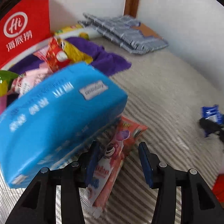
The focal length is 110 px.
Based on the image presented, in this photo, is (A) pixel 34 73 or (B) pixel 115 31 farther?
(B) pixel 115 31

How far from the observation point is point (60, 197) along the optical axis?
0.08 metres

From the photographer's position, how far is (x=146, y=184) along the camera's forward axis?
0.10 metres

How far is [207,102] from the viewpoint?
0.626ft

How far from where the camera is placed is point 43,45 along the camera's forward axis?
0.693 ft

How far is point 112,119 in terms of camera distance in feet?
0.39

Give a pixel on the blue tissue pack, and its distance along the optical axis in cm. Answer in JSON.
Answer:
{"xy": [56, 117], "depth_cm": 7.8}

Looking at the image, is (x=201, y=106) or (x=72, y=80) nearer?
(x=72, y=80)

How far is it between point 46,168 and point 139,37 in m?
0.42

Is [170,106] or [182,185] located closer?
[182,185]

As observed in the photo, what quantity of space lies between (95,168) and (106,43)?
1.161ft

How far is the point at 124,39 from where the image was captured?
0.25 metres

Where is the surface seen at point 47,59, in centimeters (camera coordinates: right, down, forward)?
(-12.7, -10.4, 16.1)

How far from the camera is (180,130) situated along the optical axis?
142mm

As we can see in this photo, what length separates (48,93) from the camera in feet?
0.29

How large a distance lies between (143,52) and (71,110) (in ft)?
0.85

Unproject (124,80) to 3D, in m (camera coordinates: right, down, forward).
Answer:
(0.024, -0.061, 0.195)

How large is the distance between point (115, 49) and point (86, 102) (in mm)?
263
